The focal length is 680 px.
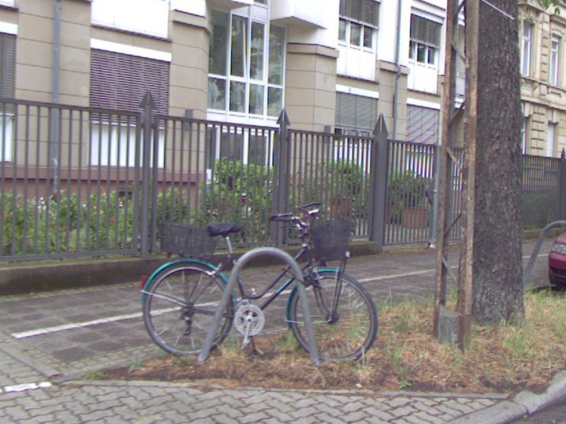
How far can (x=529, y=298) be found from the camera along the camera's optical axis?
747cm

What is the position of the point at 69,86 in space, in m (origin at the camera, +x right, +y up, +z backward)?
(-4.46, 2.52, -13.86)

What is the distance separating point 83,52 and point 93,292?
319 inches

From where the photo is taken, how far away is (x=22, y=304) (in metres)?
6.64

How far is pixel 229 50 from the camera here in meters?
17.7

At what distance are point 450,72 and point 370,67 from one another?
645 inches

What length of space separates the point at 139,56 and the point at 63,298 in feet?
30.3

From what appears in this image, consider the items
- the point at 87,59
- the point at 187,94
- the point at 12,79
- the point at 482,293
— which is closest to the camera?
the point at 482,293

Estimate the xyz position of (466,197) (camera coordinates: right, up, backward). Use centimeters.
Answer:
(146, 12, -551)

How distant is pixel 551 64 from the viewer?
30.8 meters

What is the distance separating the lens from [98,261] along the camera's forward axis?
25.6ft

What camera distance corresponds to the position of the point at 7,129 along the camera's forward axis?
13.1 metres

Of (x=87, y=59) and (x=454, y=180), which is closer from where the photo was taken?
(x=454, y=180)

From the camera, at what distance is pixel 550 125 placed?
1231 inches

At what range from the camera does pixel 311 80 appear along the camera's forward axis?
63.6 ft

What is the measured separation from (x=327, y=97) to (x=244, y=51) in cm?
297

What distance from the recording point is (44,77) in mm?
13391

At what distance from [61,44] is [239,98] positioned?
8.56 m

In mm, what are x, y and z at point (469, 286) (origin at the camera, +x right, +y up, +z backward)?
(1704, -655, -6347)

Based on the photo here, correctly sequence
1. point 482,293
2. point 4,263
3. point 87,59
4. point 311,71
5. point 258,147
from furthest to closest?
point 311,71 > point 87,59 > point 258,147 > point 4,263 > point 482,293

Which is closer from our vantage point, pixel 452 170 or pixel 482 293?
pixel 452 170

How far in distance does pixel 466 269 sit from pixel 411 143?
21.6ft

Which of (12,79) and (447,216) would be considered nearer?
(447,216)
